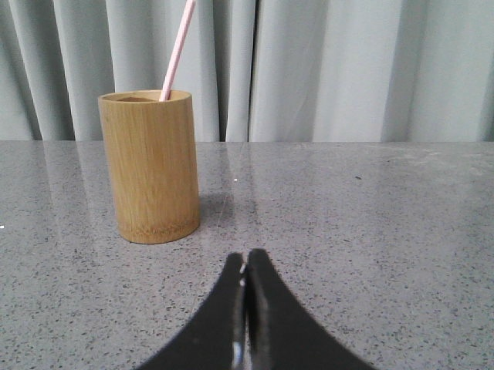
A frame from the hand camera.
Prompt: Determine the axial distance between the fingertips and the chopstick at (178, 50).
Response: Roughly 29 centimetres.

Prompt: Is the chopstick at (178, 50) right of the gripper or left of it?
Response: Left, no doubt.

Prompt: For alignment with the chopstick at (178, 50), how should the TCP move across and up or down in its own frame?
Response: Go 7 centimetres to the left and 6 centimetres up.

